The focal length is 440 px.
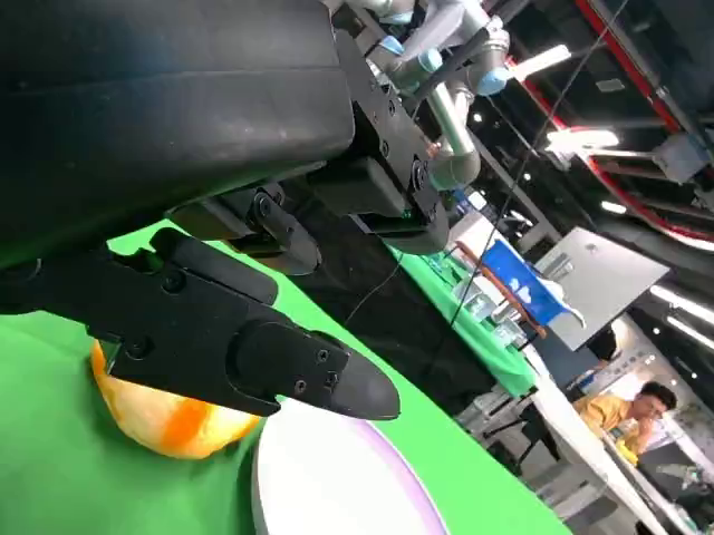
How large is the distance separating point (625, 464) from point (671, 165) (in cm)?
333.8

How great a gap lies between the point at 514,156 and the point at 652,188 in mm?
1699

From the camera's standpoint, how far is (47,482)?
0.593 ft

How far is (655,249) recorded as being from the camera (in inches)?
205.46

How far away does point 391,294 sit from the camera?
3.138 feet

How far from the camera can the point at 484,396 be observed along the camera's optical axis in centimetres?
102.9

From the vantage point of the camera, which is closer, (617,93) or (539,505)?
(539,505)

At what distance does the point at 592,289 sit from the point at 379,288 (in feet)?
2.640

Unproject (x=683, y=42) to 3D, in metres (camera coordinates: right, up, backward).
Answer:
(2.454, 1.746, -3.331)

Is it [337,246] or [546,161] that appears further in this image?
[546,161]

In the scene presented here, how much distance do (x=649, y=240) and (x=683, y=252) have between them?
1.363 feet

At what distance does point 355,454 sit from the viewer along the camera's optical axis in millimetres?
359

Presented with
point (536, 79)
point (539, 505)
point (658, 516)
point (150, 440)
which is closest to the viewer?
point (150, 440)

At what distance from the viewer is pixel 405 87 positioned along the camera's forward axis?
1.482m

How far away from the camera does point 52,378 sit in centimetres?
21.6

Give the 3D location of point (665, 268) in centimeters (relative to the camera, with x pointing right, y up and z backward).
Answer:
(84.8, 0.3, -122.0)

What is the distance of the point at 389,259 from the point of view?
932 mm

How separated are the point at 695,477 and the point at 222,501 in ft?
8.062

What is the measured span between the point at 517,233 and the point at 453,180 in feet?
16.342

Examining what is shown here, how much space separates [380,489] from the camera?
353mm

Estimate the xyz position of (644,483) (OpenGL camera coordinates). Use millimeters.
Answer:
(1260, -964, -1946)

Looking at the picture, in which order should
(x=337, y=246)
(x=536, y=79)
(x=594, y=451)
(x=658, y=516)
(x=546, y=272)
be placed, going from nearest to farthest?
(x=337, y=246) → (x=594, y=451) → (x=546, y=272) → (x=658, y=516) → (x=536, y=79)

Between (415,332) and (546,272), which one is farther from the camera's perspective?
(546,272)
